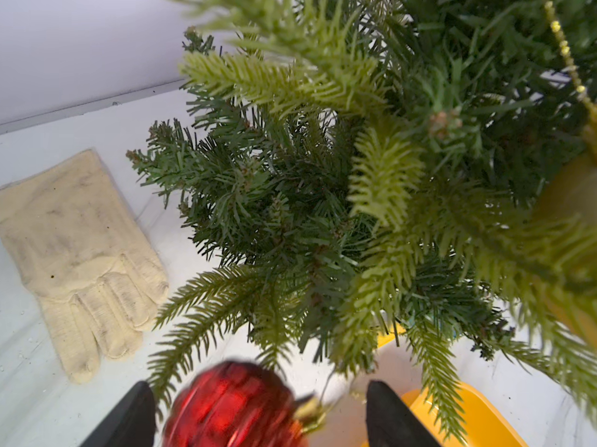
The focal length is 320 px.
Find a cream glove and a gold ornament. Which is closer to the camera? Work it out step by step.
Cream glove: pixel (74, 240), depth ≈ 38.7 cm
Gold ornament: pixel (595, 192), depth ≈ 7.3 cm
Comparison: 7.3 < 38.7
Closer: gold ornament
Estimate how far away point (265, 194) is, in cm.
15.7
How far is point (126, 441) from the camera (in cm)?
7.6
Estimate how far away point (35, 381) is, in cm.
33.3
